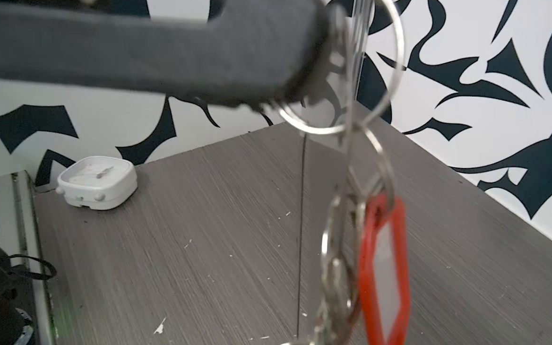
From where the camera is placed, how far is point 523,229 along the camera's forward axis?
1.692ft

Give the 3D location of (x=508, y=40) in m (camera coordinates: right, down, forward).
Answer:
(0.412, -0.217, 0.533)

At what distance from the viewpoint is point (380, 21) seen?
2.543 feet

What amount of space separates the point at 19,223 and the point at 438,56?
0.795 meters

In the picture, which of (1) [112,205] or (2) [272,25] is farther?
(1) [112,205]

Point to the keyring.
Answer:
[334,275]

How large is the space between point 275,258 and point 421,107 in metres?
0.500

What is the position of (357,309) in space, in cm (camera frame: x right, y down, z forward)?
(2.0, 3.2, 7.3)

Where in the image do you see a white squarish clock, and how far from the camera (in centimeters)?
[97,182], 53.9 centimeters

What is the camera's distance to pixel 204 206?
555mm

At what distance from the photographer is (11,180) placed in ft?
1.978

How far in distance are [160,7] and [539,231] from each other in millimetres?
760

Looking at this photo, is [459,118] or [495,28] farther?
[459,118]

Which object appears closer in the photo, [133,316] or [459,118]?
[133,316]

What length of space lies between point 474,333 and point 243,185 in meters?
0.429

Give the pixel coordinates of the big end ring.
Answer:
[354, 55]

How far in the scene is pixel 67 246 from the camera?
494mm

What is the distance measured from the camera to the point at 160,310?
16.27 inches

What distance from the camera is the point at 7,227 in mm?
522

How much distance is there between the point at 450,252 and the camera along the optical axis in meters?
0.477

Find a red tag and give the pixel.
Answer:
(383,285)
